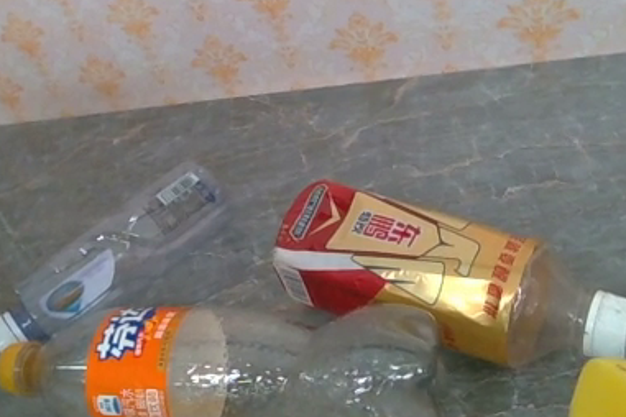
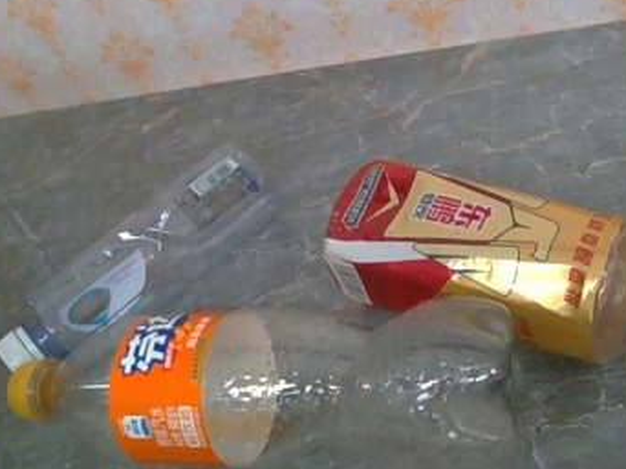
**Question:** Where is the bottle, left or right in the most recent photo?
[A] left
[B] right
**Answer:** [B]

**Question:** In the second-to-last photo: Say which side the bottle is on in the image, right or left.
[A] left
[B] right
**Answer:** [A]

